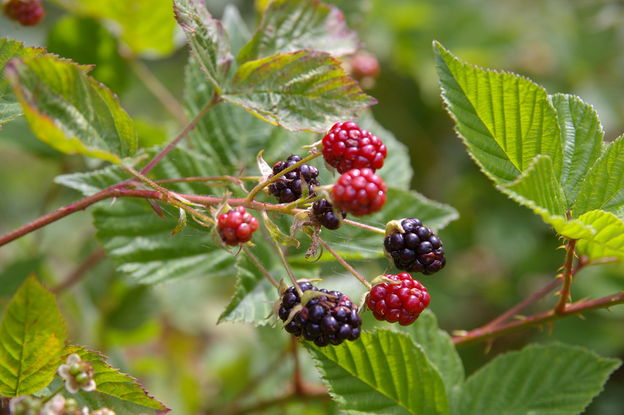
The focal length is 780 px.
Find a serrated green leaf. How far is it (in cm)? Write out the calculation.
Location: (297, 90)
Opposite edges: (229, 84), (375, 100)
Span in pixels = sqrt((375 - 229)**2 + (100 - 84)**2) = 147 px
Physical span ~ 4.7 cm
Distance from the camera = focal length * physical span / span in pixels = 780 * 4.7 / 147 = 24.9 cm
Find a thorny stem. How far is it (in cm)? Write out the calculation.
Location: (182, 133)
Opposite edges: (142, 173), (219, 95)
Span in pixels = sqrt((219 - 142)**2 + (173 - 95)**2) = 110 px
Physical span ~ 3.5 cm
Distance from the camera = focal length * physical span / span in pixels = 780 * 3.5 / 110 = 24.8 cm
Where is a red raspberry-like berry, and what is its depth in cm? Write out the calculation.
Location: (398, 299)
Opposite edges: (366, 303), (429, 296)
Span in pixels = sqrt((429 - 366)**2 + (303 - 296)**2) = 63 px
Physical span ~ 1.8 cm
Distance from the camera = focal length * physical span / span in pixels = 780 * 1.8 / 63 = 22.3 cm
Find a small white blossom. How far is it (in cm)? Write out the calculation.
Location: (77, 374)
Opposite edges: (67, 359), (89, 391)
Span in pixels = sqrt((89 - 67)**2 + (391 - 359)**2) = 39 px
Physical span ~ 1.0 cm
Distance from the camera = focal length * physical span / span in pixels = 780 * 1.0 / 39 = 20.0 cm
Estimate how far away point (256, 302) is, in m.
0.25
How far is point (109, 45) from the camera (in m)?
0.34
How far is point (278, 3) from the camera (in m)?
0.28
